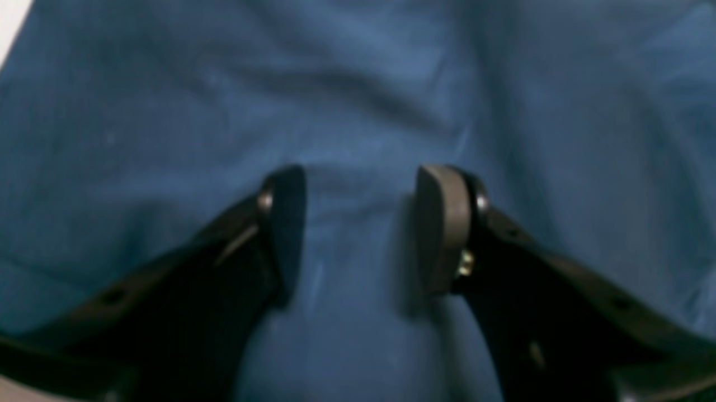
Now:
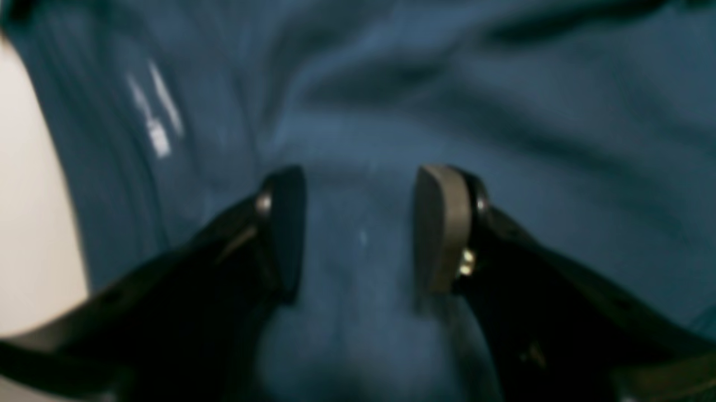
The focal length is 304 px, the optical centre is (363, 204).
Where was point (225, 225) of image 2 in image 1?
on the gripper
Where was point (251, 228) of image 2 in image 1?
on the gripper
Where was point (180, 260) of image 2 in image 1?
on the gripper
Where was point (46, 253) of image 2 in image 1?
out of view
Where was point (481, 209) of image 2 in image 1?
on the gripper
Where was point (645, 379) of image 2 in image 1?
on the gripper
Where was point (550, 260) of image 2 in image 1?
on the gripper
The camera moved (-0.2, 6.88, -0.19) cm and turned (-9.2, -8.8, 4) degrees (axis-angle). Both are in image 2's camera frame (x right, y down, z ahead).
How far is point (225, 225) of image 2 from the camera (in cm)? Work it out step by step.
In image 1: it moves with the camera, so can't triangulate
Depth by eye ≈ 8.2 cm
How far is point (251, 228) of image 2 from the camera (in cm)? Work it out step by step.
In image 1: it moves with the camera, so can't triangulate
Depth by eye ≈ 8.2 cm
